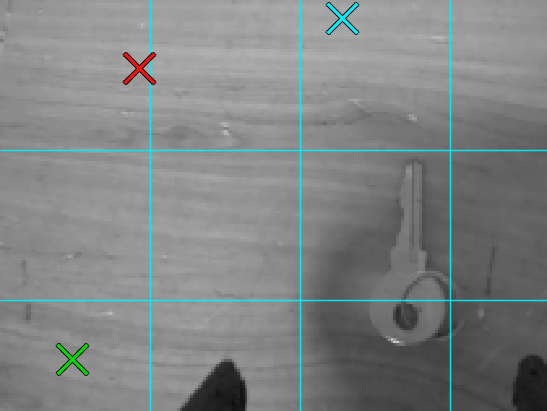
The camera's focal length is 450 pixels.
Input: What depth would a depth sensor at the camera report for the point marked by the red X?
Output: I'd estimate 6.3 inches.
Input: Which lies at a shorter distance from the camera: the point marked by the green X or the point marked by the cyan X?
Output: It looks like the point marked by the cyan X is nearer.
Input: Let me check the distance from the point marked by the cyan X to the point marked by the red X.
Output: Somewhere around 2.8 inches.
